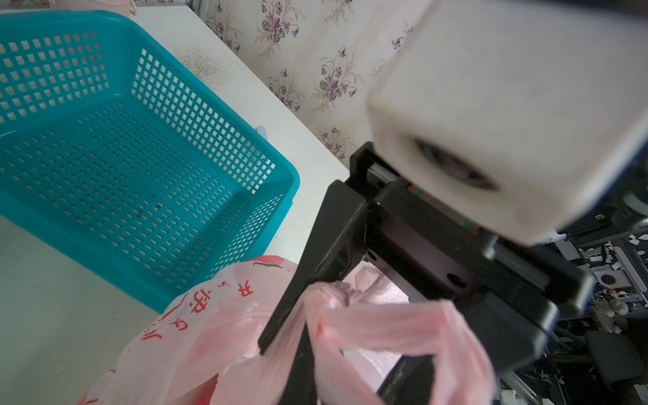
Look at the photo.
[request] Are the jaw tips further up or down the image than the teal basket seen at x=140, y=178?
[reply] In the image, the jaw tips appear further down.
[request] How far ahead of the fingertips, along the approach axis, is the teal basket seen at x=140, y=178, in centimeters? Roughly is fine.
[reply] About 25 centimeters, forward only.
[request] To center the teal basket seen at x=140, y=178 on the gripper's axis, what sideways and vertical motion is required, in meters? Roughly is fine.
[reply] Go 0.27 meters to the left and 0.04 meters down.
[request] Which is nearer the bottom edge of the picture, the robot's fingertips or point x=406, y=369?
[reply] Point x=406, y=369 is closer to the bottom edge than the robot's fingertips.
